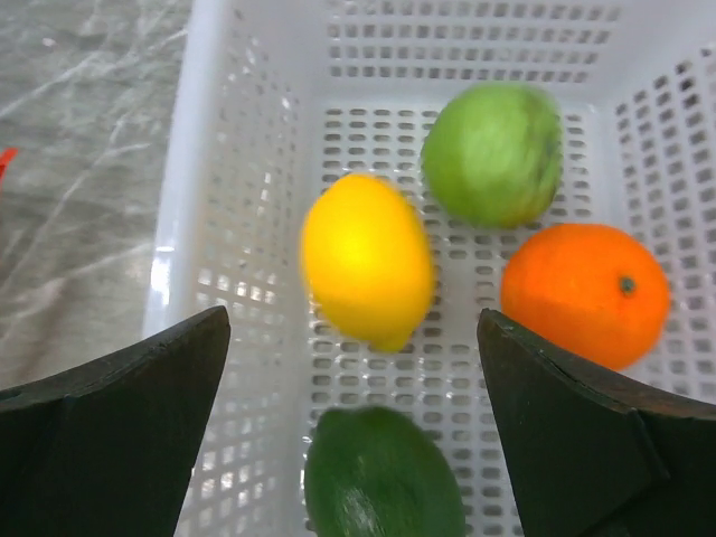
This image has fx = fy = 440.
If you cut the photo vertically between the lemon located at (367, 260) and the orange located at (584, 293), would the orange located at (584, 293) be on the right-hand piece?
yes
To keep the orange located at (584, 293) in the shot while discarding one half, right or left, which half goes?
left
